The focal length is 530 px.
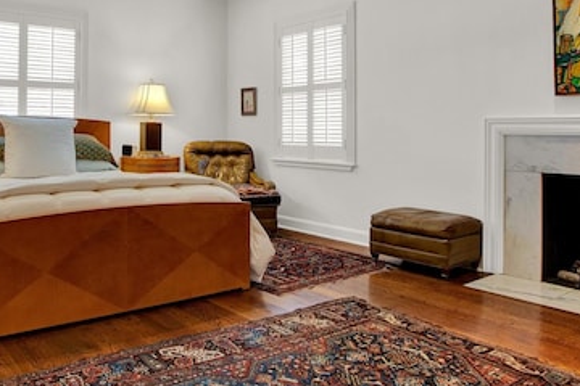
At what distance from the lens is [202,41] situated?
19.1 feet

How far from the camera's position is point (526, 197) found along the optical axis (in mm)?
3906

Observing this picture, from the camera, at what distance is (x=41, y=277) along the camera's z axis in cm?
250

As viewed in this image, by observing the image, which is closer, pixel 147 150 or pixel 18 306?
pixel 18 306

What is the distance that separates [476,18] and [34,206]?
10.8 feet

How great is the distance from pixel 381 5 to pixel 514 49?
3.91ft

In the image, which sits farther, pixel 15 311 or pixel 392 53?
pixel 392 53

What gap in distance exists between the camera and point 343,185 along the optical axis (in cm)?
500

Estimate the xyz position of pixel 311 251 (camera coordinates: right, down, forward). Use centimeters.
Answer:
(15, 47, 451)

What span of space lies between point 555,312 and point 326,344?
1.45m

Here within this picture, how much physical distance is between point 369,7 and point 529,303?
2.61 m

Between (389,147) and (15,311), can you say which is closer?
(15,311)

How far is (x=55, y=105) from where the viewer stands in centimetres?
472

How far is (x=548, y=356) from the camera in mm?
2680

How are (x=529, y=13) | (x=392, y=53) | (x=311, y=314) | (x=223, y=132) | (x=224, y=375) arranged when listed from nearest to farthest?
(x=224, y=375) → (x=311, y=314) → (x=529, y=13) → (x=392, y=53) → (x=223, y=132)

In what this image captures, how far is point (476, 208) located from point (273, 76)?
243cm

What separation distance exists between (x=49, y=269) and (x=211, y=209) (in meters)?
1.01

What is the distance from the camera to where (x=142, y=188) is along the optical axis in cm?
310

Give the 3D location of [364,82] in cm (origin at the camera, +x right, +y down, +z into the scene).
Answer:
(64, -98, 475)

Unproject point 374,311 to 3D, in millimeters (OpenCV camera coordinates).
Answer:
(445, 641, 3146)

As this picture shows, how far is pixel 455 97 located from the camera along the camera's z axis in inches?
165

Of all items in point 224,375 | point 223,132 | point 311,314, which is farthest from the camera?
point 223,132

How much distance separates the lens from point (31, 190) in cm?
261
